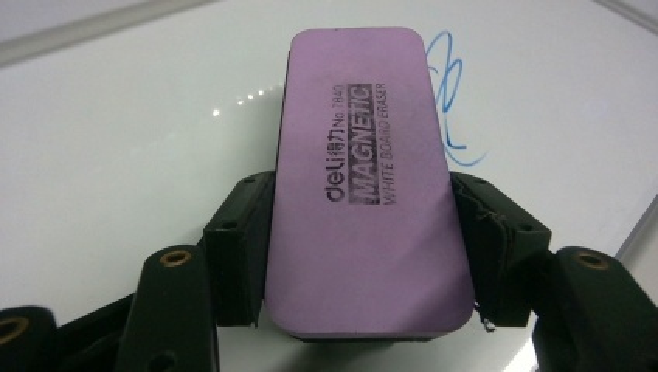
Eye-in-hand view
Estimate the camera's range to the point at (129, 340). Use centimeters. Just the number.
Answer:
4.7
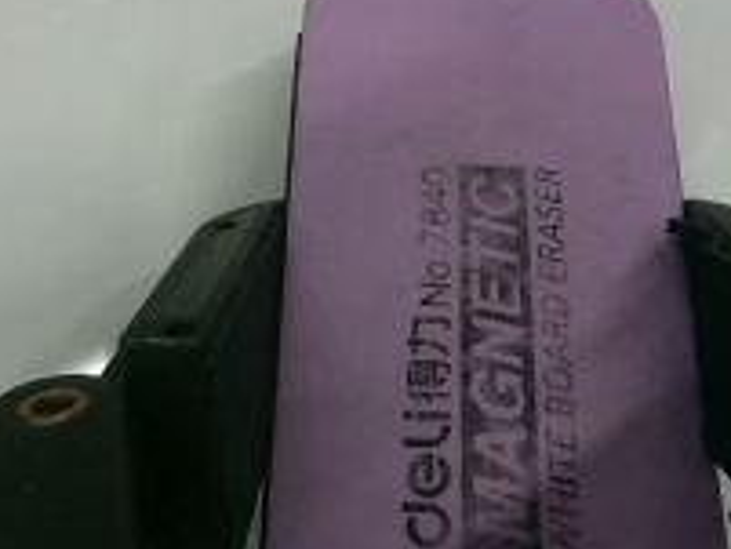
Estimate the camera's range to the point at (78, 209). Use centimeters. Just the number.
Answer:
13.2
